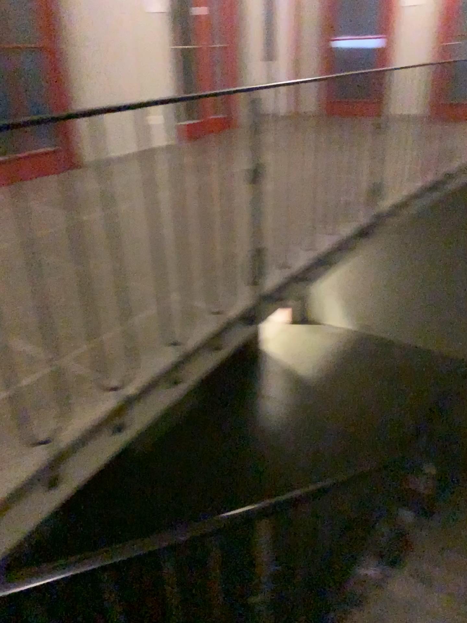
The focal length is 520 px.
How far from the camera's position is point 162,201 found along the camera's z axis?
3979 mm

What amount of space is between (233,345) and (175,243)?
4.12 feet

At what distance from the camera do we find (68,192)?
14.7 ft

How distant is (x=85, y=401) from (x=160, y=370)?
0.93 feet

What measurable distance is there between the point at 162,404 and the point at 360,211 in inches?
97.9

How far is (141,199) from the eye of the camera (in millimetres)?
4074

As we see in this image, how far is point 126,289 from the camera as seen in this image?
8.30 feet

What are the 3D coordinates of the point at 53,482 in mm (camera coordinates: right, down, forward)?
(-556, 550, 1602)

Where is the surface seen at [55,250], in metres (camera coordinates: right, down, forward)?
(-1.06, -0.33, 3.10)

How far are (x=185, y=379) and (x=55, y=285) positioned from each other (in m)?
1.13

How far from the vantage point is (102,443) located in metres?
1.59

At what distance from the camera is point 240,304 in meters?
2.40

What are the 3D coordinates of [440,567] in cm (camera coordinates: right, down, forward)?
(129, 162, 319)

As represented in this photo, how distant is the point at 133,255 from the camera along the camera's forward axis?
2.95 meters

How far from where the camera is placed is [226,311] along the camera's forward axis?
91.7 inches

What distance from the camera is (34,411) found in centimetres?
165

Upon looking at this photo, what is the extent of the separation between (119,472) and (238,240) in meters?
1.78
